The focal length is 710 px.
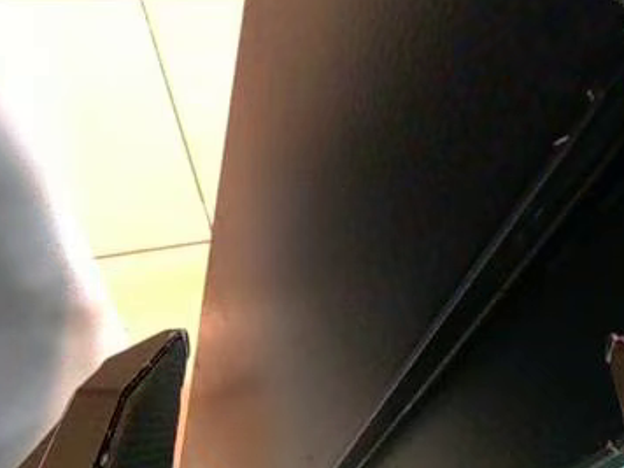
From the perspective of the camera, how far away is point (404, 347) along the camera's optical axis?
18.1cm

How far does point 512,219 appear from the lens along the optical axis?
0.408 ft

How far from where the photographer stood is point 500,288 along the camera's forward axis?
0.447 ft

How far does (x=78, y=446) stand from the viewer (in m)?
0.08

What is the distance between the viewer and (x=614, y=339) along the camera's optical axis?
108 millimetres

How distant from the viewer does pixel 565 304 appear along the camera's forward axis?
0.12 meters

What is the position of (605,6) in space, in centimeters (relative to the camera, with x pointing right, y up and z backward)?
(3.9, 3.0, -9.4)

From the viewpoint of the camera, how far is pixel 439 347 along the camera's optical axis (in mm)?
165

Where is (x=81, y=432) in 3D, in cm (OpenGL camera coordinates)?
(-2.6, -2.2, -8.1)

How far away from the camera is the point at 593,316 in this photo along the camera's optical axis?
11.6cm

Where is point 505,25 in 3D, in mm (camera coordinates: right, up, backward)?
(31, 33, -115)

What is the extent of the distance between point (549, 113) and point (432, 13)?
0.04m

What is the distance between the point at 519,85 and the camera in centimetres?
11.4

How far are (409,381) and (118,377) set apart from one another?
0.11 metres
